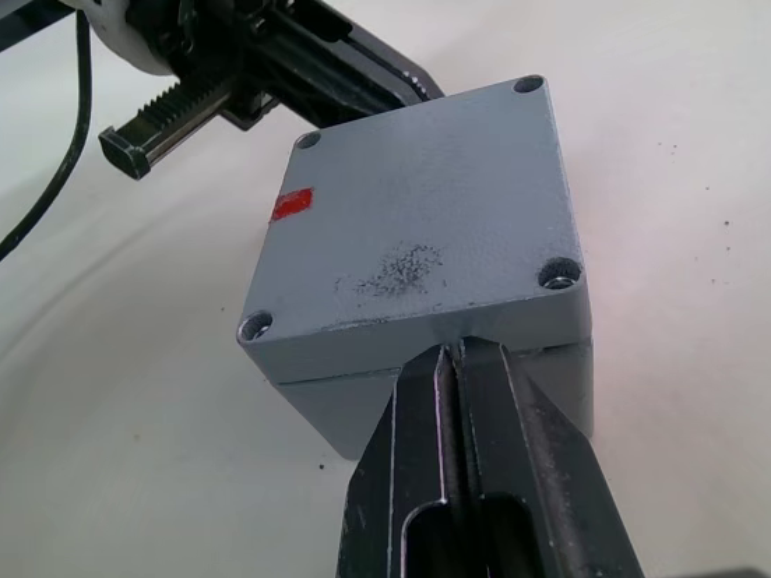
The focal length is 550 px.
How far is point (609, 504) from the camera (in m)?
0.064
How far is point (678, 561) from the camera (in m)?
0.123
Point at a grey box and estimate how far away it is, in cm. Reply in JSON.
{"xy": [423, 231], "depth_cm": 11.1}
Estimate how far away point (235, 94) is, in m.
0.167
